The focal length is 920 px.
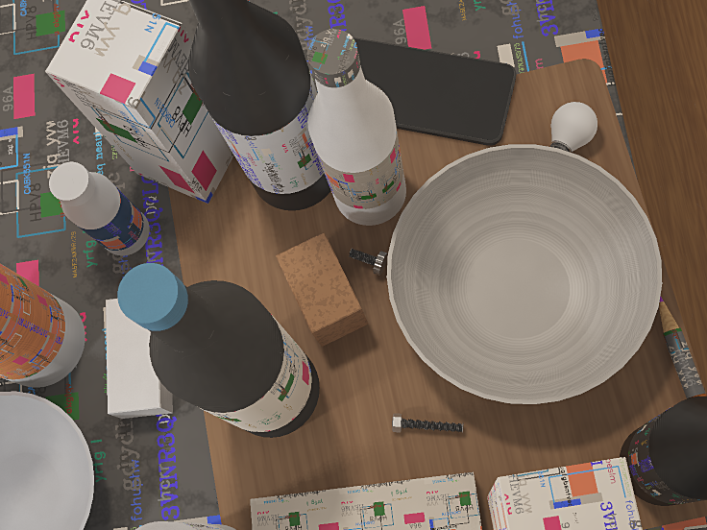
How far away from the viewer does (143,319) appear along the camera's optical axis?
0.439m

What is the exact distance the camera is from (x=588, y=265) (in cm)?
72.1

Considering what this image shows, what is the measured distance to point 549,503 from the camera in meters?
0.460

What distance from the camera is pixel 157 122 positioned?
0.642 metres

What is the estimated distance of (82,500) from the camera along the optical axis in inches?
27.74

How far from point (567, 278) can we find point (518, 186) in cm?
8.2

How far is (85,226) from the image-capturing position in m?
0.703

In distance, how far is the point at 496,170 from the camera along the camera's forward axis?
722 millimetres

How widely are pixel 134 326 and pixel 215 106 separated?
0.215 meters

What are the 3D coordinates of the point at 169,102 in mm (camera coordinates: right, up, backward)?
(-129, 114, -647)

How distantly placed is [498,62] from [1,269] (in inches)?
16.84

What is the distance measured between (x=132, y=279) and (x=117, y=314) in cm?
29.5

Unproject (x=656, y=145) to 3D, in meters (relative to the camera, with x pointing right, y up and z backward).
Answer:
(0.567, 0.224, -1.733)

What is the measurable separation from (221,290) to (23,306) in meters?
0.197

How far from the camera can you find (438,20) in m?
0.805

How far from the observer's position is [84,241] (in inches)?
30.90

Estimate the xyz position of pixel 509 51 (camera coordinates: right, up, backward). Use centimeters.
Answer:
(13.3, 18.2, -78.9)

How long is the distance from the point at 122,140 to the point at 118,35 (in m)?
0.105
